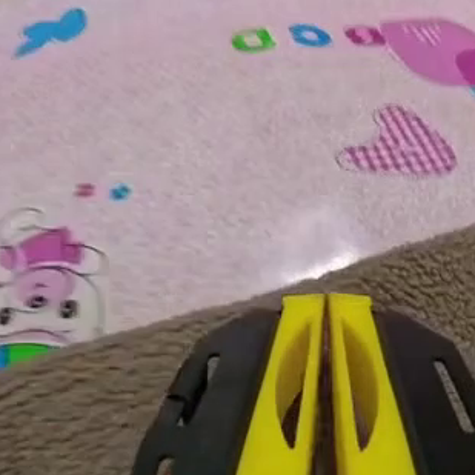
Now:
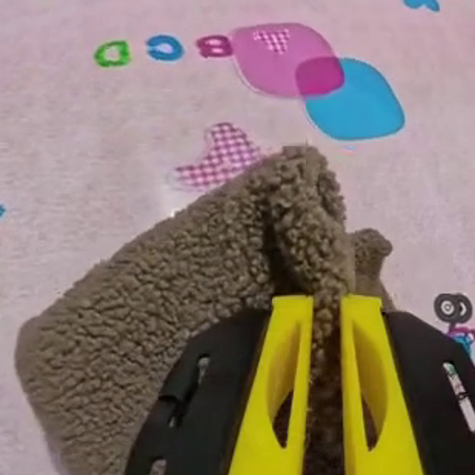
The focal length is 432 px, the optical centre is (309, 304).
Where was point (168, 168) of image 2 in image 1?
[336, 148]
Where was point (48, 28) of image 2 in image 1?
[176, 20]
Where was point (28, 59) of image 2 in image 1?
[156, 46]
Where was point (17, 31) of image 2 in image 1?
[141, 24]
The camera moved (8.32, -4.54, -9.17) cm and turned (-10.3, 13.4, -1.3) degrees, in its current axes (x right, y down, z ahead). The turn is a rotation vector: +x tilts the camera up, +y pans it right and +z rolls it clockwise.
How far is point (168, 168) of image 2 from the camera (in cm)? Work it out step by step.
In image 1: (336, 148)
Lens distortion: too large to triangulate
Estimated depth ≈ 37.5 cm
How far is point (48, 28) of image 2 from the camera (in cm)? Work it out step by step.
In image 1: (176, 20)
Lens distortion: too large to triangulate
Estimated depth ≈ 36.3 cm
